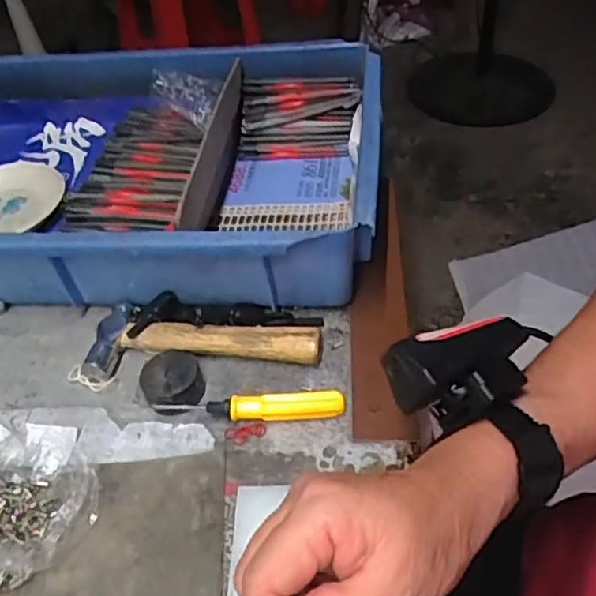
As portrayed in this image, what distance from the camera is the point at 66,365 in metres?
0.44

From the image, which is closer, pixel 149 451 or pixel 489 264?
pixel 149 451

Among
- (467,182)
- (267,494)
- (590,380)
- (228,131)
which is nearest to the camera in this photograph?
(590,380)

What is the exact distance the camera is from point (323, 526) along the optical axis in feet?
0.77

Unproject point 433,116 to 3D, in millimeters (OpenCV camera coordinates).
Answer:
(439, -588, 1986)

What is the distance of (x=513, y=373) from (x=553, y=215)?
4.388 ft

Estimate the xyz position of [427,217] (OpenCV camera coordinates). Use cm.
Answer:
(32.9, -20.6, 157.4)

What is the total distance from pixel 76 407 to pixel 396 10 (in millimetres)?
2576

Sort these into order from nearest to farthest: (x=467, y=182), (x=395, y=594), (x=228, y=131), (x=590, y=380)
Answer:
(x=395, y=594) < (x=590, y=380) < (x=228, y=131) < (x=467, y=182)

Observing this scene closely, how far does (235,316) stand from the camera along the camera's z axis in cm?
43.4

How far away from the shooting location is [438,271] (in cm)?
136.7

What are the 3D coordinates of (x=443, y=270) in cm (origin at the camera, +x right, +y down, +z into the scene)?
(32.1, -6.2, 137.4)

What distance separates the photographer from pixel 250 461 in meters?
0.37

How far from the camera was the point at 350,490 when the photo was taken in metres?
0.24

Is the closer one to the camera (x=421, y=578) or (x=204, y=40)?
(x=421, y=578)

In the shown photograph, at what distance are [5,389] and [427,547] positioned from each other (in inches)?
12.38

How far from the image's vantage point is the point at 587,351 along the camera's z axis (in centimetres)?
32.9

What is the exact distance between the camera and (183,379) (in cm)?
39.5

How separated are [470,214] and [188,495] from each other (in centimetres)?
133.4

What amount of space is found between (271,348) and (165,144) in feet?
0.87

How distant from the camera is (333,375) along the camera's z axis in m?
0.41

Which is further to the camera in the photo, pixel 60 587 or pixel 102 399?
pixel 102 399

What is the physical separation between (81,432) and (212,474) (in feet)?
0.31
